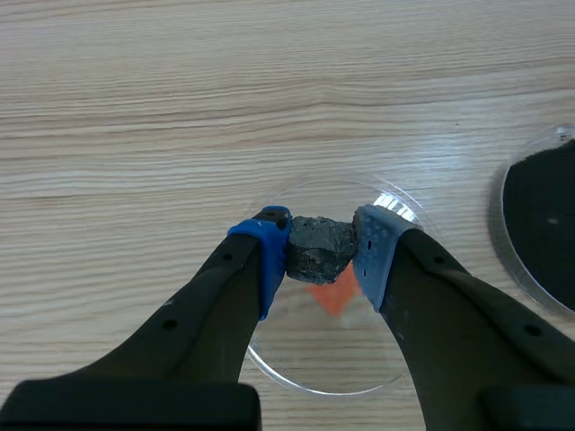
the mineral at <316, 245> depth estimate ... 136 mm
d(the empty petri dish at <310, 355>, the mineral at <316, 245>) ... 46 mm
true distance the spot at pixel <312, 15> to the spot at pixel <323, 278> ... 146 mm
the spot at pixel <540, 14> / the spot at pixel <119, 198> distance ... 236 mm
